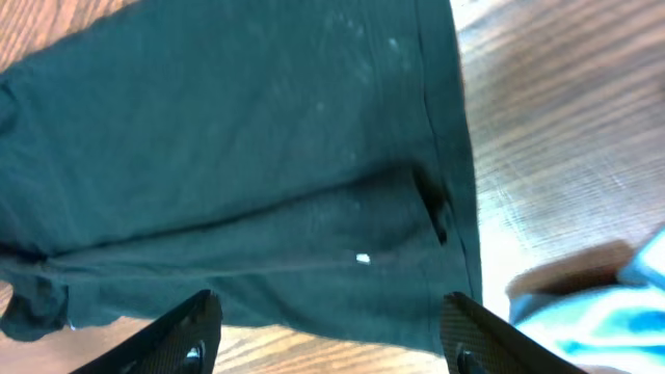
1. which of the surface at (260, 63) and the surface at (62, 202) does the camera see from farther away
The farther one is the surface at (62, 202).
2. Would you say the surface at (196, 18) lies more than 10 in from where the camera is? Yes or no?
No
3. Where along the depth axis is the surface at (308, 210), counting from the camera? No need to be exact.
I'd estimate 8 in.
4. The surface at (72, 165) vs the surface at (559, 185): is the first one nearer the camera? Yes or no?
No
